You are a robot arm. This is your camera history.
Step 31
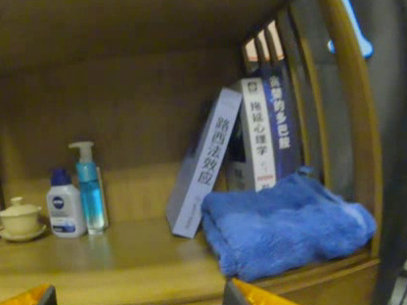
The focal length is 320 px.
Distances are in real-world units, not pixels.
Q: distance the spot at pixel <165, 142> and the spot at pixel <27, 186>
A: 0.295m
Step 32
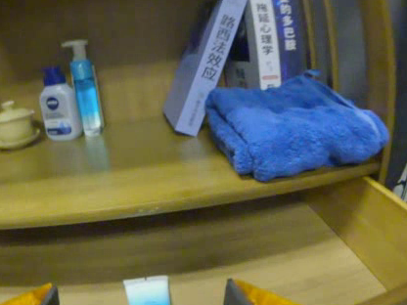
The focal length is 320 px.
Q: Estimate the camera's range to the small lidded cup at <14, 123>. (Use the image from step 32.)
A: 0.445m
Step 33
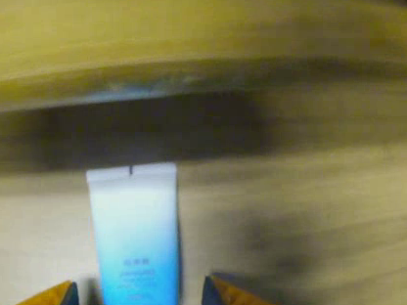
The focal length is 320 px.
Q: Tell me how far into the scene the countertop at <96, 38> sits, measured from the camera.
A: 0.071m
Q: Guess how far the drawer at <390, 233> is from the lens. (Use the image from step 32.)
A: 0.288m
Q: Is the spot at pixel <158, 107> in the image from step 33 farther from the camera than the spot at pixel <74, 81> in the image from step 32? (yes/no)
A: no
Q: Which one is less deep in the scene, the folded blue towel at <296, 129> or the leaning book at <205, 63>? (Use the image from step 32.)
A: the folded blue towel
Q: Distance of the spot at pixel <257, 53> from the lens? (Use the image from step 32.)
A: 0.439m
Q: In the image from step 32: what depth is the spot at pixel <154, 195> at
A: 0.286m
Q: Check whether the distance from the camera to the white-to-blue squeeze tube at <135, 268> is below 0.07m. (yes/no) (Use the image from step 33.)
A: no
